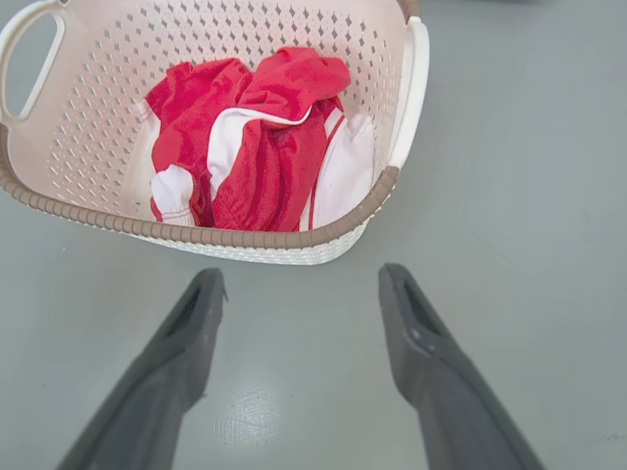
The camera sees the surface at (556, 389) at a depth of 36.5 centimetres.
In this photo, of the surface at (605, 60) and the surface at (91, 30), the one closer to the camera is the surface at (91, 30).
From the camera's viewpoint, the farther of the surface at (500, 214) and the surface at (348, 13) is the surface at (500, 214).
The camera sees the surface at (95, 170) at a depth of 40.0 centimetres.
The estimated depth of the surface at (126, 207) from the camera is 43.0 centimetres.
